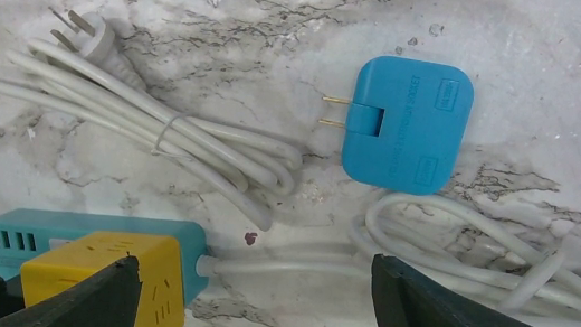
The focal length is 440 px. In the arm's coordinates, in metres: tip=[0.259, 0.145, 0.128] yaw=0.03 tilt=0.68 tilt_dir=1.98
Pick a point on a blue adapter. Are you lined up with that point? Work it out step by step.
Blue adapter: pixel (409, 110)
Going straight down, the gripper lands at: (323, 196)
Gap right in the picture ≈ 0.046 m
Gap up in the picture ≈ 0.050 m
Picture right, in the arm's axes = (cos(yaw), sin(yaw)) = (cos(0.03), sin(0.03)) = (1.000, 0.030)
Picture up, in the arm's axes = (-sin(yaw), cos(yaw)) = (-0.030, 1.000)
Move = gap right · picture right + gap up · picture up = 0.046 · (1.000, 0.030) + 0.050 · (-0.030, 1.000) = (0.044, 0.051) m
New position = tip + move = (0.259, 0.145) + (0.044, 0.051) = (0.303, 0.196) m
Distance to move = √(0.044² + 0.051²) = 0.067 m
Lined up (within 0.02 m)? 0.067 ≥ 0.02, so no
